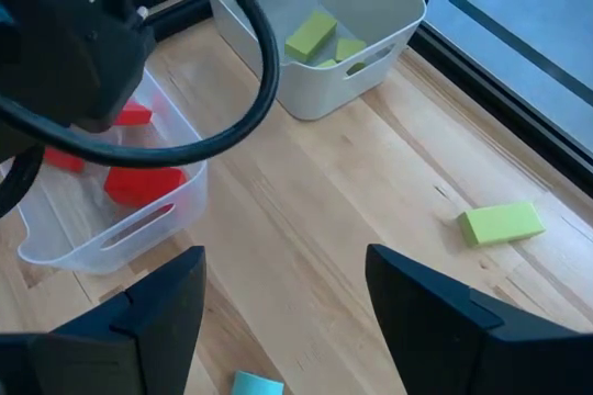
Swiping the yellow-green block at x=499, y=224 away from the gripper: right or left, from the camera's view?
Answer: right
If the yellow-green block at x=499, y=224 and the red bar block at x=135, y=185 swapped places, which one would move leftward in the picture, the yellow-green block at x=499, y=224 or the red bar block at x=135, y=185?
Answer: the yellow-green block
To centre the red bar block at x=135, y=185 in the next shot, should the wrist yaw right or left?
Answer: left
